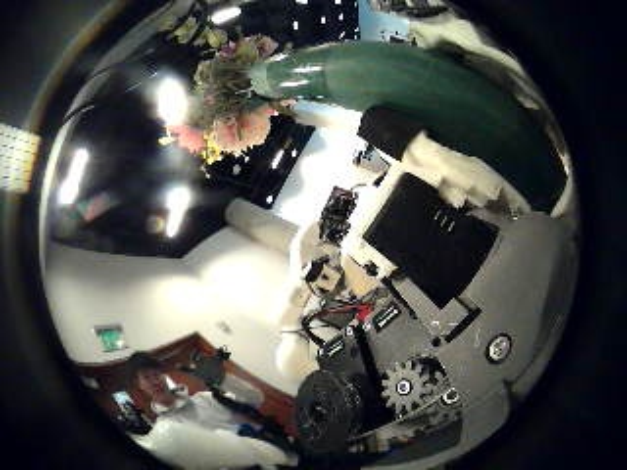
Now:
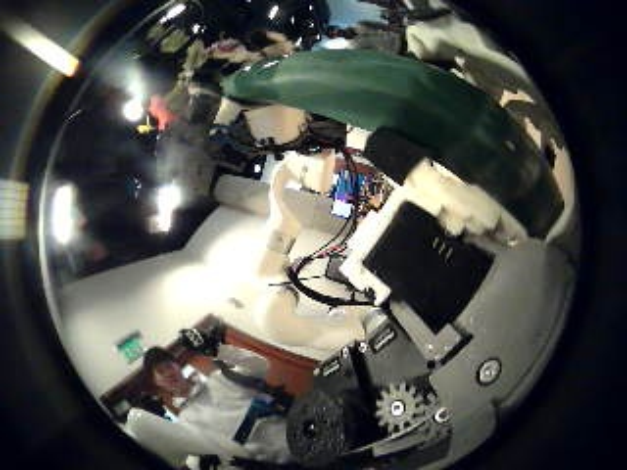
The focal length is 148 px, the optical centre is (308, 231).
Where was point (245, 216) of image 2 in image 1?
[250, 243]
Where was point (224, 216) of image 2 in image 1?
[229, 237]
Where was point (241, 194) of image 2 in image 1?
[251, 221]
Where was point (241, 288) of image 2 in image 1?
[234, 313]
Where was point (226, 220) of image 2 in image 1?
[230, 242]
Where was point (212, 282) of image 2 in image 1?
[205, 301]
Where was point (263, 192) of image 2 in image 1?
[272, 224]
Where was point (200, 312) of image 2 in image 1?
[187, 327]
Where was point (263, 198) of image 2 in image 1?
[271, 229]
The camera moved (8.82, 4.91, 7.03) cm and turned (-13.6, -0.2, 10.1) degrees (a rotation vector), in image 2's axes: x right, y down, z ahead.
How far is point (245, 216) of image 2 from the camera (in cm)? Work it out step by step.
Same point in image 1: (250, 243)
Lens distortion: small
Corrected for the turn = (250, 243) rotated by (13.6, 0.2, -10.1) degrees = (250, 218)
Disparity in x = 250 − 245 = 5 px, too small to triangulate
Depth by eye ≈ 301.7 cm
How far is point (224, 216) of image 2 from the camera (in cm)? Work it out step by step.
Same point in image 1: (229, 237)
Lens distortion: too large to triangulate
Depth by eye ≈ 292.8 cm
